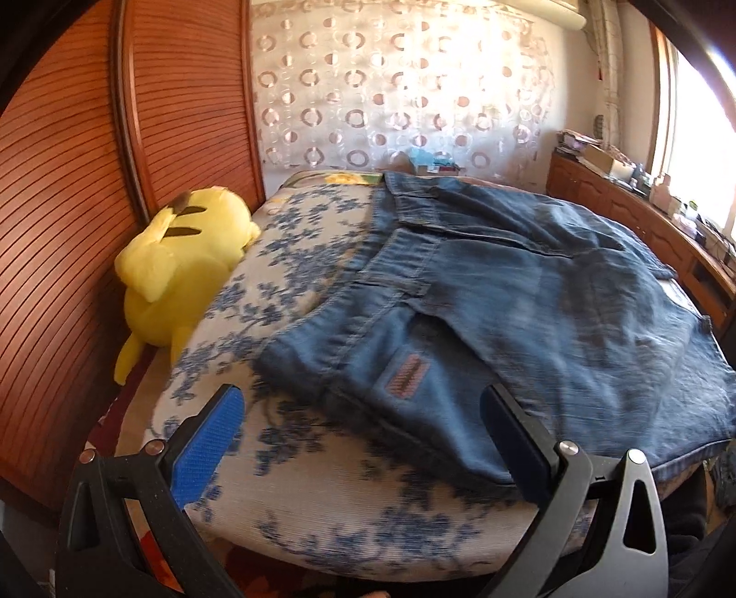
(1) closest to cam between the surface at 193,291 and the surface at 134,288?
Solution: The nearer one is the surface at 134,288.
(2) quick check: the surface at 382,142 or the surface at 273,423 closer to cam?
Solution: The surface at 273,423, I think.
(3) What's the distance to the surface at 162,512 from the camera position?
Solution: It's about 3.9 cm away.
